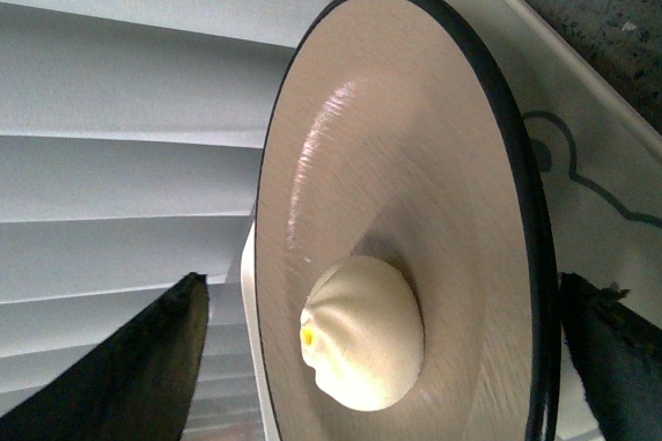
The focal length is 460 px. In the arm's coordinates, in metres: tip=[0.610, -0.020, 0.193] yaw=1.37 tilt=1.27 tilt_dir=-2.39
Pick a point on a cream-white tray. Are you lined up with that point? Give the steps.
Cream-white tray: at (612, 179)
Where the gripper would land if lowered vertically: (606, 275)
Gap right in the image ≈ 0.003 m
Gap up in the image ≈ 0.027 m
Image right, in the arm's axes = (cos(yaw), sin(yaw)) = (cos(1.37), sin(1.37)) = (0.199, 0.980)
Image up, in the arm's axes = (-sin(yaw), cos(yaw)) = (-0.980, 0.199)
Move = gap right * image right + gap up * image up = 0.003 * (0.199, 0.980) + 0.027 * (-0.980, 0.199) = (-0.026, 0.008) m
Goal = tip + move = (0.610, -0.020) + (-0.026, 0.008) = (0.584, -0.012) m
Distance to move = sqrt((-0.026)^2 + 0.008^2) = 0.027 m
Lined up (within 0.02 m)? 0.027 >= 0.02, so no
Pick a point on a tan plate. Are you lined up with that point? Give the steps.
Tan plate: at (427, 132)
Where the gripper would land if lowered vertically: (606, 275)
Gap right in the image ≈ -0.048 m
Gap up in the image ≈ 0.046 m
Image right, in the arm's axes = (cos(yaw), sin(yaw)) = (cos(1.37), sin(1.37)) = (0.199, 0.980)
Image up, in the arm's axes = (-sin(yaw), cos(yaw)) = (-0.980, 0.199)
Move = gap right * image right + gap up * image up = -0.048 * (0.199, 0.980) + 0.046 * (-0.980, 0.199) = (-0.055, -0.038) m
Goal = tip + move = (0.610, -0.020) + (-0.055, -0.038) = (0.555, -0.058) m
Distance to move = sqrt((-0.055)^2 + (-0.038)^2) = 0.067 m
Lined up (within 0.02 m)? 0.067 >= 0.02, so no
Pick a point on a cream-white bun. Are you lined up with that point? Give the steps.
Cream-white bun: at (363, 332)
Where the gripper would land if lowered vertically: (606, 275)
Gap right in the image ≈ -0.057 m
Gap up in the image ≈ -0.025 m
Image right, in the arm's axes = (cos(yaw), sin(yaw)) = (cos(1.37), sin(1.37)) = (0.199, 0.980)
Image up, in the arm's axes = (-sin(yaw), cos(yaw)) = (-0.980, 0.199)
Move = gap right * image right + gap up * image up = -0.057 * (0.199, 0.980) + (-0.025) * (-0.980, 0.199) = (0.013, -0.061) m
Goal = tip + move = (0.610, -0.020) + (0.013, -0.061) = (0.623, -0.081) m
Distance to move = sqrt(0.013^2 + (-0.061)^2) = 0.062 m
Lined up (within 0.02 m)? 0.062 >= 0.02, so no
